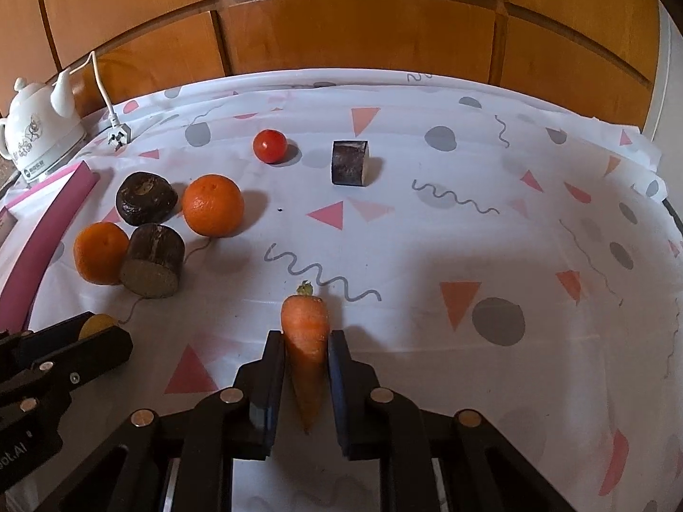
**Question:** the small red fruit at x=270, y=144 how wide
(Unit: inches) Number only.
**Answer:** 1.1

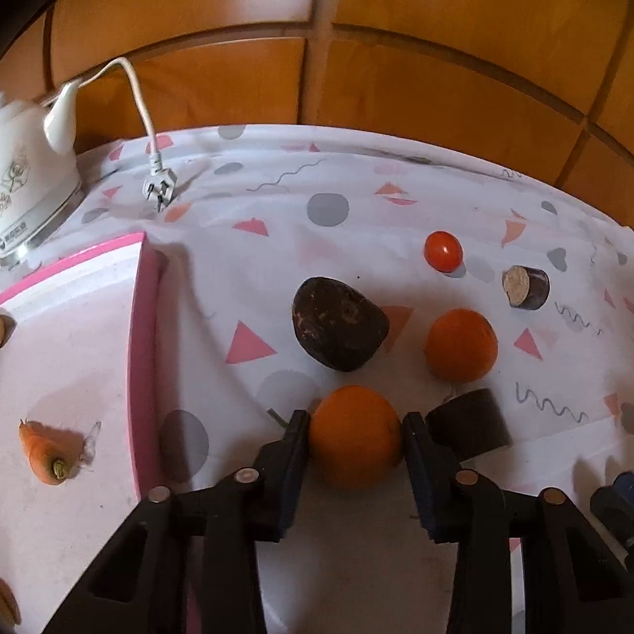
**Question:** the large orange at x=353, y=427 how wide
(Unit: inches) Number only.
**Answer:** 1.3

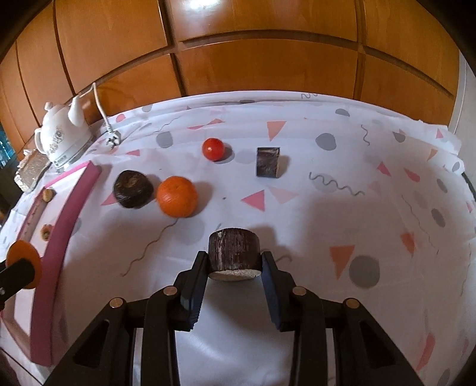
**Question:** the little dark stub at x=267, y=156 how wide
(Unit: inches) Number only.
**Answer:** 0.9

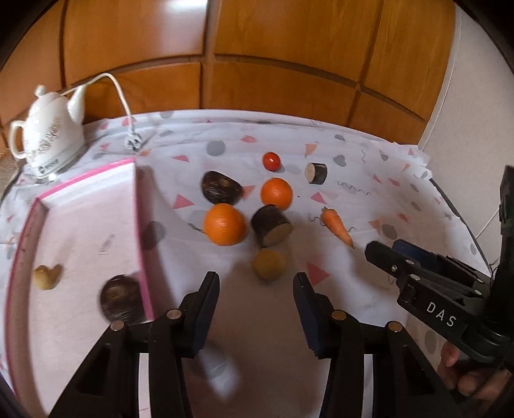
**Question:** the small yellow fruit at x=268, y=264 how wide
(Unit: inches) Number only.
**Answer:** 1.1

